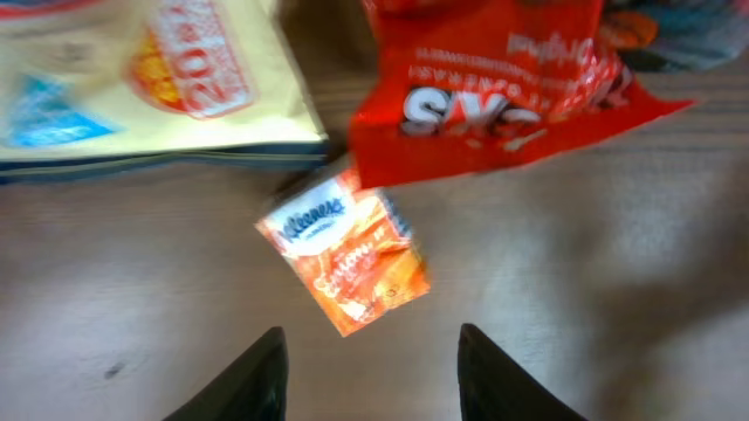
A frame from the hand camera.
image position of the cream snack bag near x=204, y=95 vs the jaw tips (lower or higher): higher
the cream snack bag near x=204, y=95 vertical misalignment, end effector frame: up: 5.1 centimeters
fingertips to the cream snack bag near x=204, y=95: 9.8 centimeters
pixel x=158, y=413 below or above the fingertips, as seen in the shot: below
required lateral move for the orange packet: left
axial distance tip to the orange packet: 7.3 centimeters
